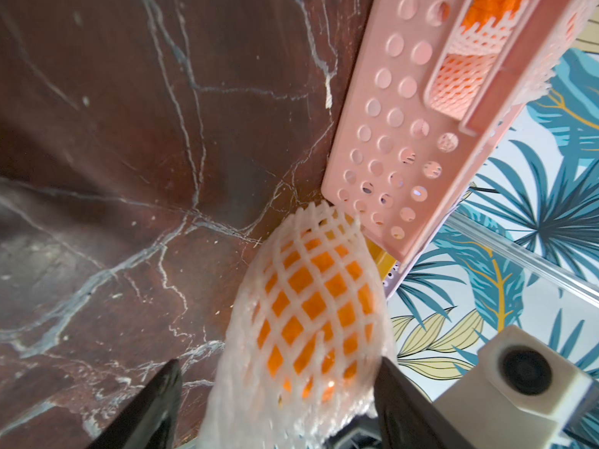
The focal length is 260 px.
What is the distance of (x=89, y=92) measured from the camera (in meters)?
0.07

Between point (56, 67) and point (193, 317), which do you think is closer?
point (56, 67)

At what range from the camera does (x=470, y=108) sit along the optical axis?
0.385 ft

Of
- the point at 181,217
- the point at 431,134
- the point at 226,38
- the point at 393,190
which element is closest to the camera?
the point at 226,38

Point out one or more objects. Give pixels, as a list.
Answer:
- netted orange (311, 313)

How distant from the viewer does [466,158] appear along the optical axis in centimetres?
12.5

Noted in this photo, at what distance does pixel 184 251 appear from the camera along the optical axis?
130 millimetres

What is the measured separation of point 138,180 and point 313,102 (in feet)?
0.34

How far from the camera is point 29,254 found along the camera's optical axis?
7.4 centimetres

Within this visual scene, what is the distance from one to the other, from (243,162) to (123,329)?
101mm

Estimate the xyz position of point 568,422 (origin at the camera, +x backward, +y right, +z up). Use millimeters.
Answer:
(-132, 124, -86)

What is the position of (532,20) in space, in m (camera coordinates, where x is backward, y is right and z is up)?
(-0.098, 0.081, 0.067)

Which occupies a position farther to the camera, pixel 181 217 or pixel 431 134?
pixel 431 134

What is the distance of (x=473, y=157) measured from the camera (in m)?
0.12

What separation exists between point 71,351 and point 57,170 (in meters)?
0.08

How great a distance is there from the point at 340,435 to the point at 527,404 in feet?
0.34

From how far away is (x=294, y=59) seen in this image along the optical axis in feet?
0.40

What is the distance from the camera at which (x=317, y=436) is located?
0.10 metres
